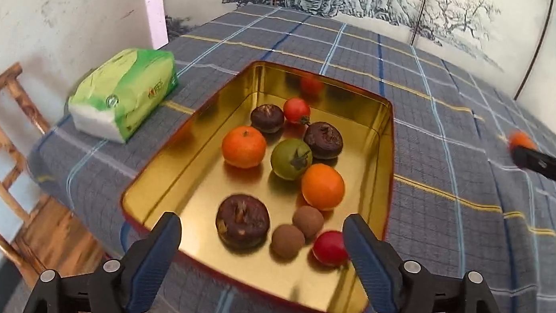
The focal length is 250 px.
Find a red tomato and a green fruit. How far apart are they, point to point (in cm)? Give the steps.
Red tomato: at (296, 110), depth ≈ 26.5 cm
Green fruit: at (292, 157), depth ≈ 20.5 cm
Difference across the image ≈ 5.1 cm
Depth difference = 26.5 − 20.5 = 6.0 cm
Total distance = √(difference across the image² + depth difference²) = √(5.1² + 6.0²) = 7.9 cm
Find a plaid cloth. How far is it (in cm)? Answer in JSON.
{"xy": [465, 211], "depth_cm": 20.6}
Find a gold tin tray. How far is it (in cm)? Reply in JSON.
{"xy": [187, 178], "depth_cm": 22.4}
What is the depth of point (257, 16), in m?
0.59
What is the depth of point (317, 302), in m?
0.15
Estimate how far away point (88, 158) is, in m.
0.23
